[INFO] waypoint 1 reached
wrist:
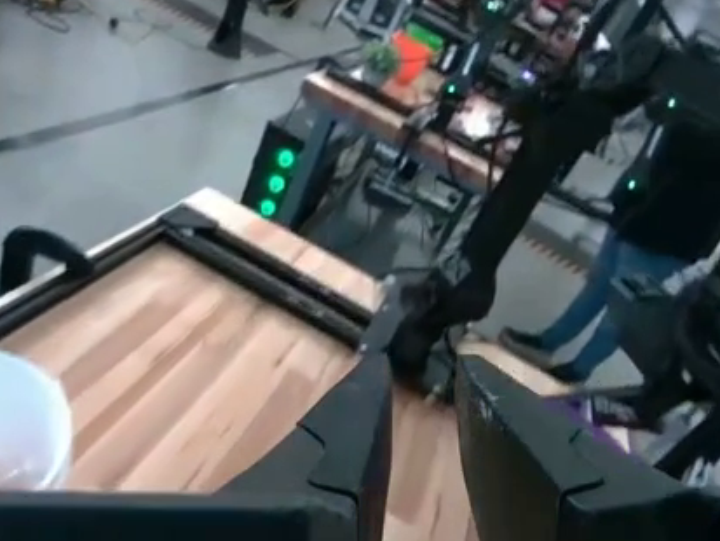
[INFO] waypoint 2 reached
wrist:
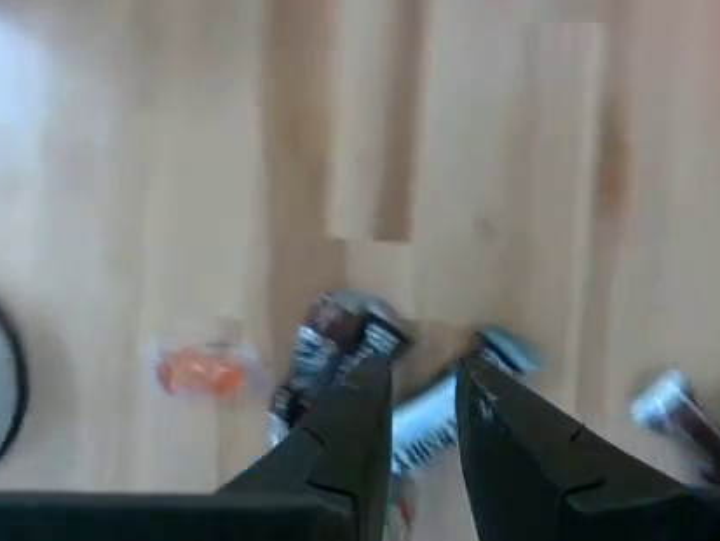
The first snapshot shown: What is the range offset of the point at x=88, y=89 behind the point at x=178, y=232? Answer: 7.5 ft
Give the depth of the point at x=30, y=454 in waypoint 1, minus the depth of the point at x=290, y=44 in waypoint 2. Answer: 0.3 ft
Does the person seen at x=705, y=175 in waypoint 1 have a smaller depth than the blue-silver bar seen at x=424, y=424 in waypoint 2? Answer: No
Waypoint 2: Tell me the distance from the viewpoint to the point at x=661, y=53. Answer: 0.9 ft
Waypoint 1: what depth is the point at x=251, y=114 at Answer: 12.0 ft
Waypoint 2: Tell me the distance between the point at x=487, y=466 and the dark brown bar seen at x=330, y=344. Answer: 0.7 ft
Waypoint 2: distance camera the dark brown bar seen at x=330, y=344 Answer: 0.9 ft
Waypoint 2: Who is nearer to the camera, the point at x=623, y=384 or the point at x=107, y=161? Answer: The point at x=623, y=384
